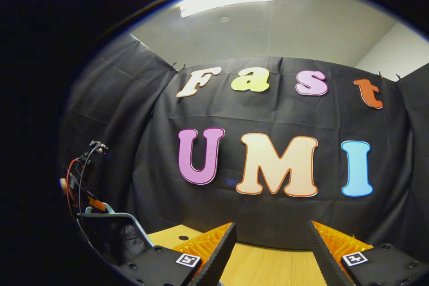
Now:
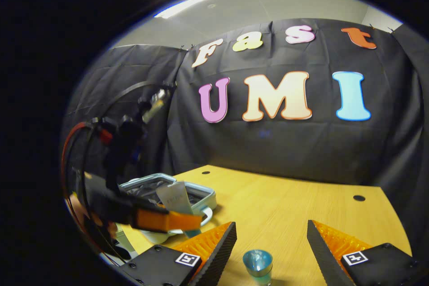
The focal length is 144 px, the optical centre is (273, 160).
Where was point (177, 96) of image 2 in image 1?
[150, 131]
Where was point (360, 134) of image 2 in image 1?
[360, 210]
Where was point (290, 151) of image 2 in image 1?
[288, 229]
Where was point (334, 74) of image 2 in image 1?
[343, 143]
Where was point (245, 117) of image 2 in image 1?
[239, 188]
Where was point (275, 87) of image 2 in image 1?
[279, 155]
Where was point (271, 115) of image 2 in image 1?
[272, 191]
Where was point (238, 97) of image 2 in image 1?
[232, 159]
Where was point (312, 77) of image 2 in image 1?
[320, 145]
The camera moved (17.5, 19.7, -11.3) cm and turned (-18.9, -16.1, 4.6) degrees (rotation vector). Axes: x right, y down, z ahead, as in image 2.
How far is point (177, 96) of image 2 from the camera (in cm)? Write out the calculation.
In image 1: (150, 131)
Lens distortion: too large to triangulate
Estimated depth ≈ 85.5 cm
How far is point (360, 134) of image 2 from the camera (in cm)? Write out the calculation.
In image 1: (360, 210)
Lens distortion: too large to triangulate
Estimated depth ≈ 60.1 cm
